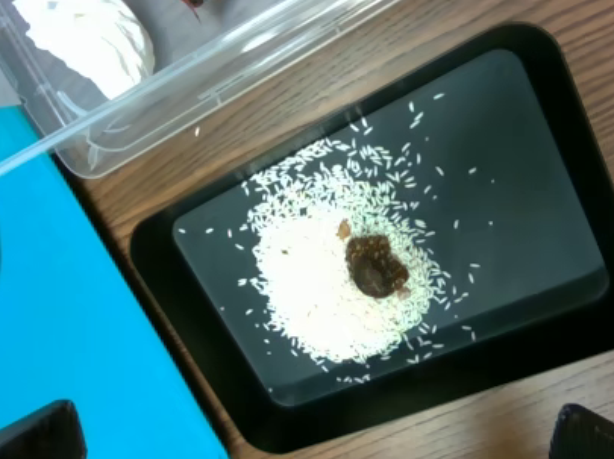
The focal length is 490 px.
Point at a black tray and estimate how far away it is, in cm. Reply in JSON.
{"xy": [558, 306], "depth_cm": 31.1}
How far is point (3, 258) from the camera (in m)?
0.385
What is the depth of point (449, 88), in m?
0.282
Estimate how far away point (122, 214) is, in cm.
35.4
